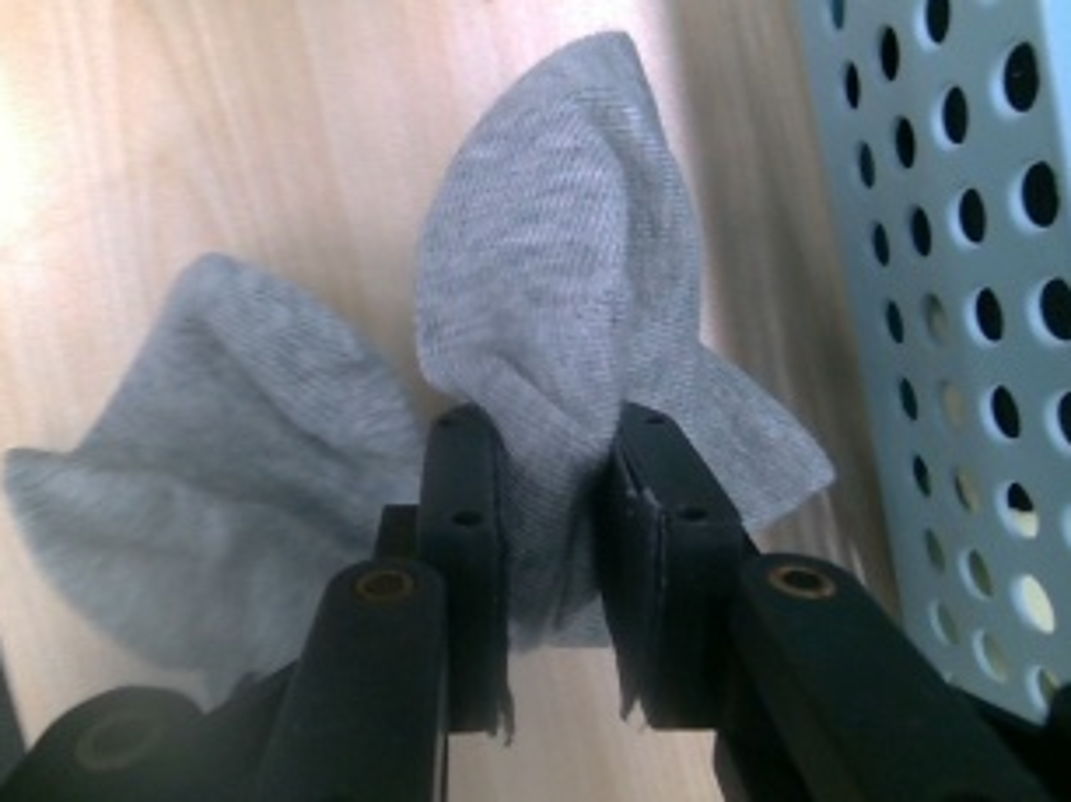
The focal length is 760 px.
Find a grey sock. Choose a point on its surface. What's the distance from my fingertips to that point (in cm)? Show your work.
Where the fingertips would meet: pixel (538, 464), depth ≈ 11.2 cm
Grey sock: pixel (197, 516), depth ≈ 13.4 cm
Forward = object depth - fingertip depth = 13.4 - 11.2 = 2.2 cm
Right of the fingertips ≈ -5.8 cm
Down from the fingertips ≈ 1.1 cm
Straight-line distance = sqrt(forward^2 + right^2 + down^2) = sqrt(2.2^2 + (-5.8)^2 + 1.1^2) = 6.3 cm
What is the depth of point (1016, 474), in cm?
11.5
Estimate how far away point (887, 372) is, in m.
0.15
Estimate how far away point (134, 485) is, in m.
0.14
